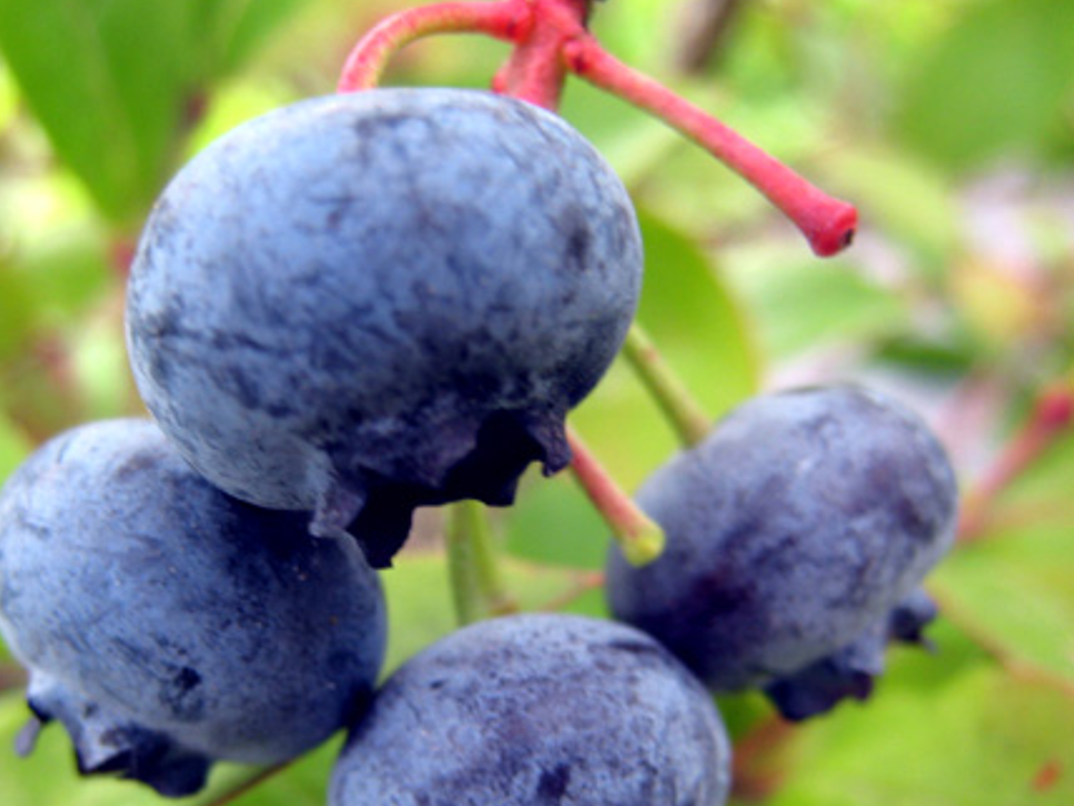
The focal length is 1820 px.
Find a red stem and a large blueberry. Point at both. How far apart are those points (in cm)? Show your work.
Red stem: at (585, 59), depth ≈ 5.2 cm
Large blueberry: at (380, 305), depth ≈ 4.3 cm
Difference across the image ≈ 1.0 cm
Depth difference = 5.2 - 4.3 = 0.9 cm
Distance = √(difference across the image² + depth difference²) = √(1.0² + 0.9²) = 1.3 cm
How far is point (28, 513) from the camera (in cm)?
5.2
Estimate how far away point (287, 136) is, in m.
0.044
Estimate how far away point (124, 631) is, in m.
0.051
